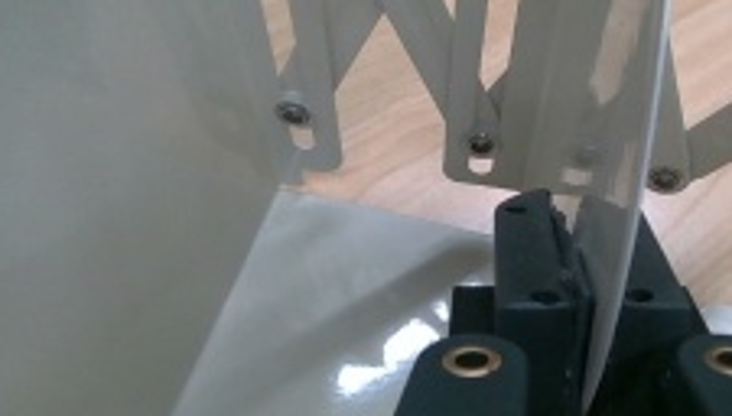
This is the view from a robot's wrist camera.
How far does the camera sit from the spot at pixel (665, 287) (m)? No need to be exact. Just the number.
0.08
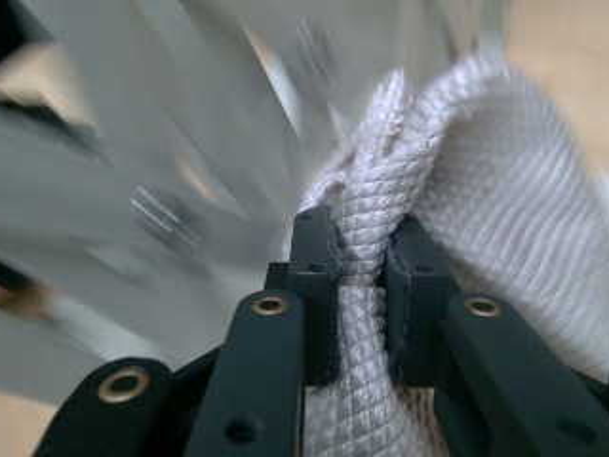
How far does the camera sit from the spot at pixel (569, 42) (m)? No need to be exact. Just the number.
0.18
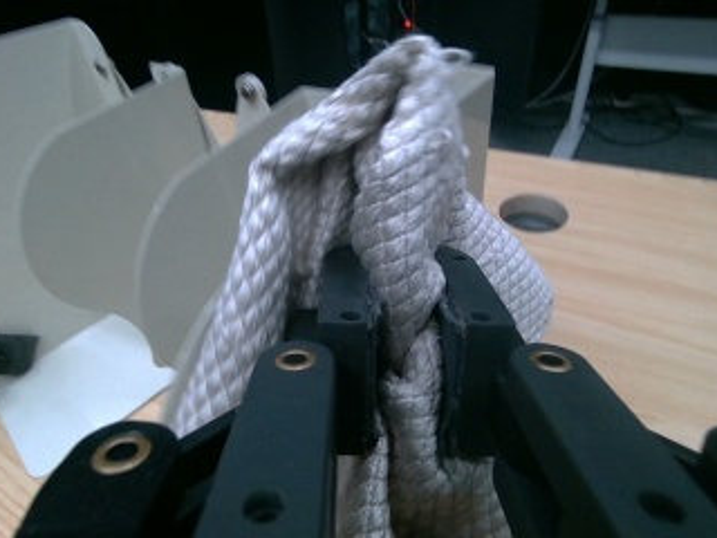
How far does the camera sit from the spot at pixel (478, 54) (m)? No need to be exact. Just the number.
1.62
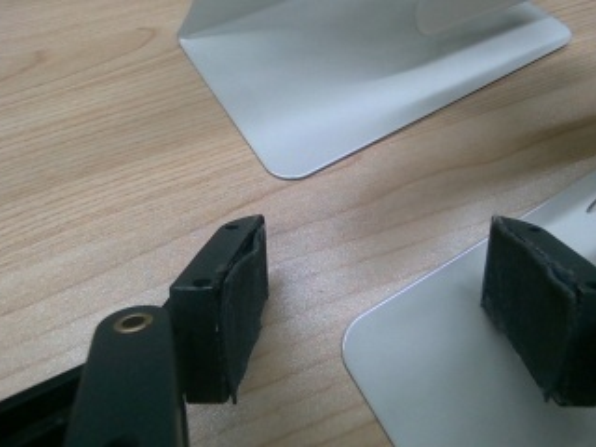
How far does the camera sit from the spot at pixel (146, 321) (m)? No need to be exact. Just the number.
0.07
